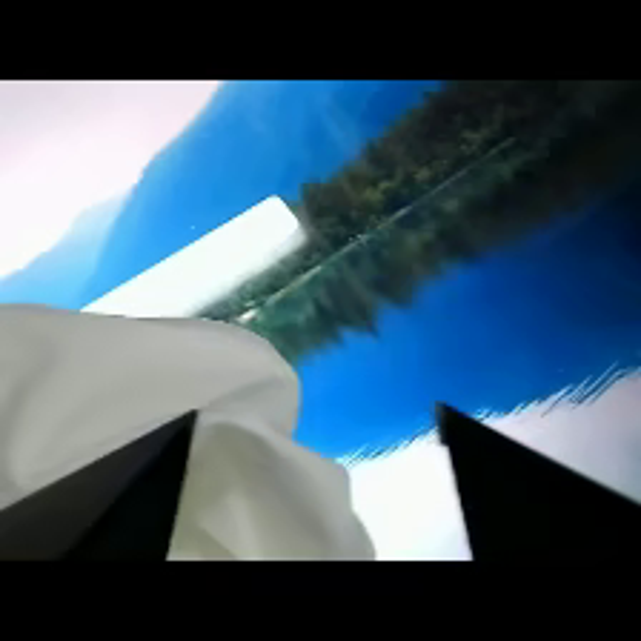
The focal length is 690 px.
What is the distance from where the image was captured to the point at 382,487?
1.389 ft

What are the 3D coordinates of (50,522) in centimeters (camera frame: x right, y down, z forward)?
(-3.7, 2.8, 10.2)

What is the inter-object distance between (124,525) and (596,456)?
0.376m

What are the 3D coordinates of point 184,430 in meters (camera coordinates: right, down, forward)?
(-0.024, 0.021, 0.147)

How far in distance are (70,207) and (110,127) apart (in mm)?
62

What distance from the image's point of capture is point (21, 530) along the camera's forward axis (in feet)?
0.325

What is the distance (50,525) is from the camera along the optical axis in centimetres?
10.1

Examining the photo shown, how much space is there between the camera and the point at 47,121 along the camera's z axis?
48.2 centimetres

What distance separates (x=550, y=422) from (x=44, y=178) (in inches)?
14.58

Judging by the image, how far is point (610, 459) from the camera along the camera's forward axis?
418 mm

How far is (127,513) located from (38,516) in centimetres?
1.4

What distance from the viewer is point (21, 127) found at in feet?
1.573

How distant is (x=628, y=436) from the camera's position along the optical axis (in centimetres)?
42.1

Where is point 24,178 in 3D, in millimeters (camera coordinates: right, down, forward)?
(-188, -105, 471)

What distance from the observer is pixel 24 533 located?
0.098 meters

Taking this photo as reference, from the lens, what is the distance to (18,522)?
10.2 centimetres

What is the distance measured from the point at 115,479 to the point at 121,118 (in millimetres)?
406
